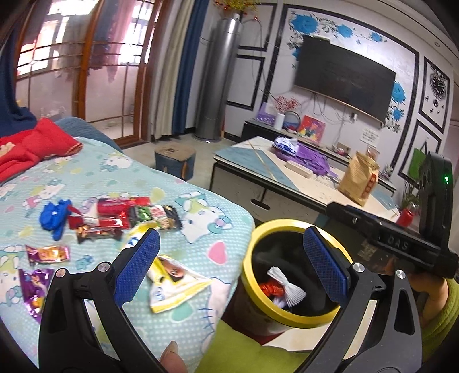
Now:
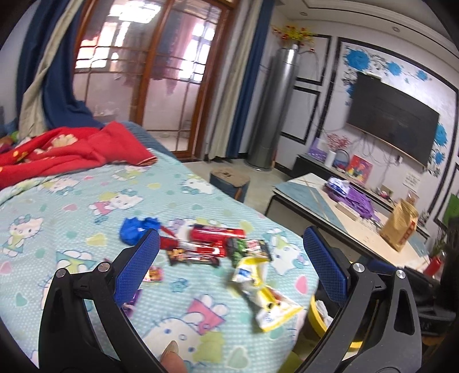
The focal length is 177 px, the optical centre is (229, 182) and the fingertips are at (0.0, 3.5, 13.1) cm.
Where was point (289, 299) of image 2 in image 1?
[192, 272]
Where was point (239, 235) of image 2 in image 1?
[143, 202]
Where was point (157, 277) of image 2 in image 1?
[64, 256]
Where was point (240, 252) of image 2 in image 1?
[143, 221]
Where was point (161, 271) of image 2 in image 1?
[67, 250]
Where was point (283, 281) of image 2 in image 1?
[192, 249]
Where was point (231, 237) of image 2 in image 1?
[133, 206]
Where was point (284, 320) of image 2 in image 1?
[184, 298]
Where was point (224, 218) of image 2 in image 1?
[137, 188]
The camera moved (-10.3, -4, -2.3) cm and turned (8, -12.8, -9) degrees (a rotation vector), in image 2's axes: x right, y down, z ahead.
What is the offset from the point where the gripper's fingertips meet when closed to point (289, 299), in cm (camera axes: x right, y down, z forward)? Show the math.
In image 1: (192, 272)
Lens distortion: too large to triangulate
Estimated depth ~ 19.5 cm
Right of the camera ~ 8.3 cm
Down from the camera ~ 16.1 cm
From the fingertips = (right, down, depth) - fingertips = (8.3, 16.1, 19.5) - (0.0, 3.5, 13.1) = (8.3, 12.6, 6.4) cm
Between the fingers? no
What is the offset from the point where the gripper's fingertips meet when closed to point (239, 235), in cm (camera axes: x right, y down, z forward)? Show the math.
In image 1: (143, 202)
Lens distortion: too large to triangulate
Estimated depth ~ 29.9 cm
Right of the camera ~ 1.8 cm
Down from the camera ~ 9.1 cm
From the fingertips = (right, down, depth) - fingertips = (1.8, 9.1, 29.9) - (0.0, 3.5, 13.1) = (1.8, 5.6, 16.8) cm
Between the fingers? no
